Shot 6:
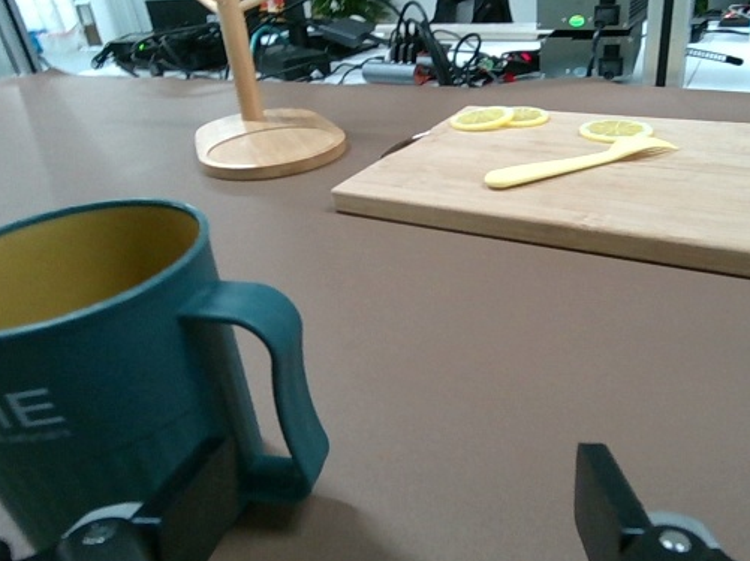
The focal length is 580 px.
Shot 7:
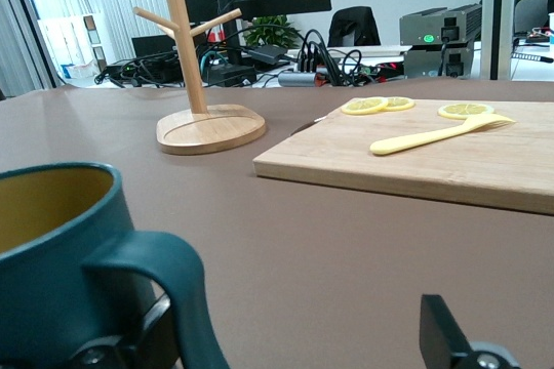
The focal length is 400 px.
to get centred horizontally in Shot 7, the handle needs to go right.
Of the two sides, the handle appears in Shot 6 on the right.
